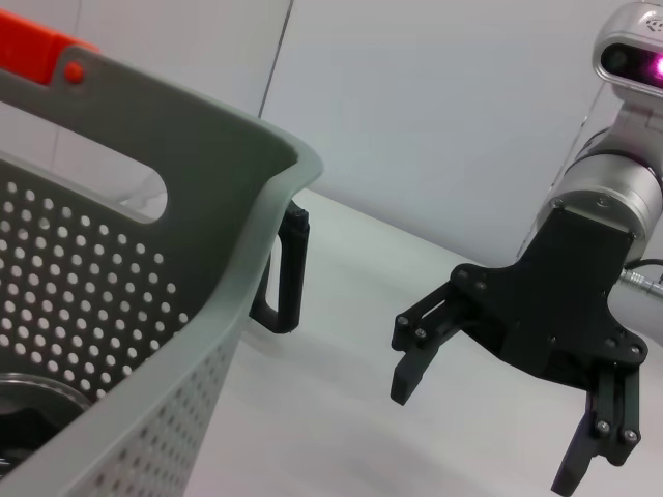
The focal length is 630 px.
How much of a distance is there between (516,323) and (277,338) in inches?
8.27

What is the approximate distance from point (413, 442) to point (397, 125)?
490mm

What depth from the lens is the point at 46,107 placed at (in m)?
0.281

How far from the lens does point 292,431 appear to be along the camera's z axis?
1.305ft

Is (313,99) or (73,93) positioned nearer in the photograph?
(73,93)

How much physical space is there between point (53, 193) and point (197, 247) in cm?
7.5

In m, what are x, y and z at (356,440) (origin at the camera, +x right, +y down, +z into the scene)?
(0.021, 0.122, 0.409)

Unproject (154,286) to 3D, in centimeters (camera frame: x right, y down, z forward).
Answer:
(-7.7, 1.6, 28.8)

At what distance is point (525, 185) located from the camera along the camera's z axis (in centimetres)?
79.8

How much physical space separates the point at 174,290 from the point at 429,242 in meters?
0.582

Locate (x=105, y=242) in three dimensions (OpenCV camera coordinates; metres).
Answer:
(-0.101, -0.004, 0.291)

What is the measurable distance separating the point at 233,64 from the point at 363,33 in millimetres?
168

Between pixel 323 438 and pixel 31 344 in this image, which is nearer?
pixel 31 344

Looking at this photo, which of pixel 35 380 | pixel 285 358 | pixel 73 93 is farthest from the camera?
pixel 285 358

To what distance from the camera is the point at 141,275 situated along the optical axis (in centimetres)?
28.9

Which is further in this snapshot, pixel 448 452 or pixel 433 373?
pixel 433 373

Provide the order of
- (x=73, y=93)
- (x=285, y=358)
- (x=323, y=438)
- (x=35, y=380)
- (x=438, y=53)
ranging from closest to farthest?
(x=73, y=93) → (x=35, y=380) → (x=323, y=438) → (x=285, y=358) → (x=438, y=53)

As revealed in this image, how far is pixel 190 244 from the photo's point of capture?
276 mm

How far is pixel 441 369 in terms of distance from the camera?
1.755 ft

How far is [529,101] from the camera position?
2.515 ft

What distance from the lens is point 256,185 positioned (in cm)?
25.4

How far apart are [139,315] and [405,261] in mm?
480

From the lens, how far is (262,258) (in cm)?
18.3
